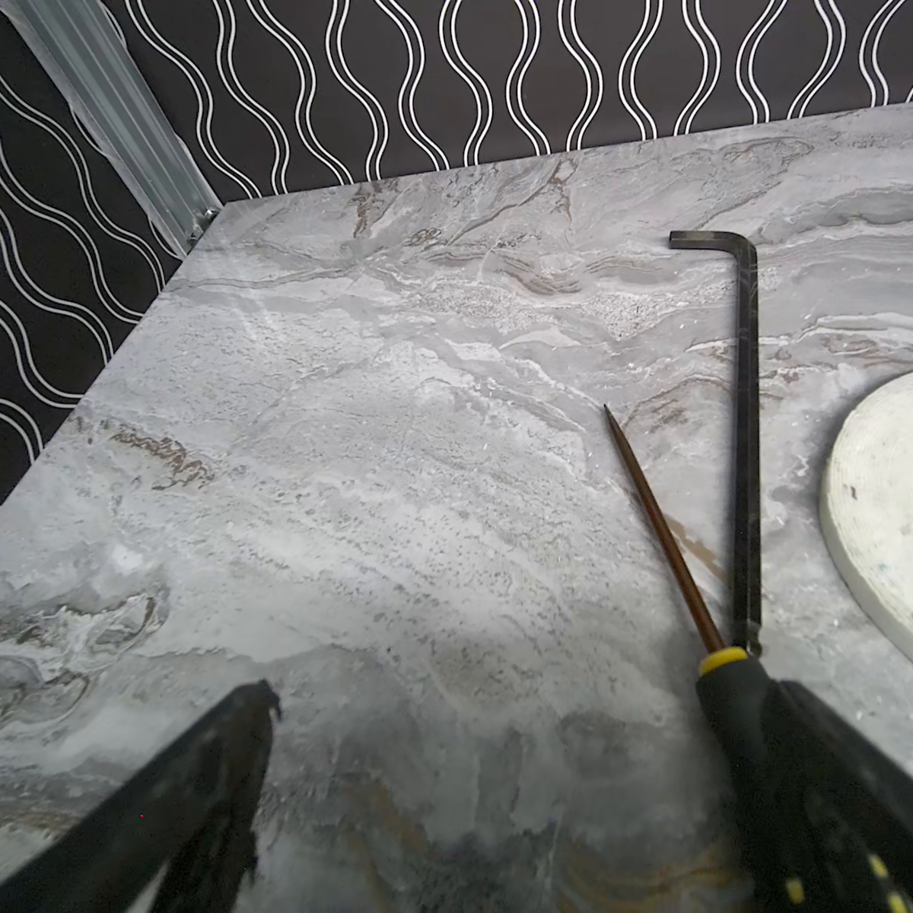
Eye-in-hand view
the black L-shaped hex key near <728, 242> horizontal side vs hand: right
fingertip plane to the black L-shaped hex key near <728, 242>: 20.7 cm
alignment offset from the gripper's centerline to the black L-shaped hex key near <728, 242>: 10.8 cm to the right, then 5.0 cm up
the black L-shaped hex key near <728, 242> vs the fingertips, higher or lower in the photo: higher
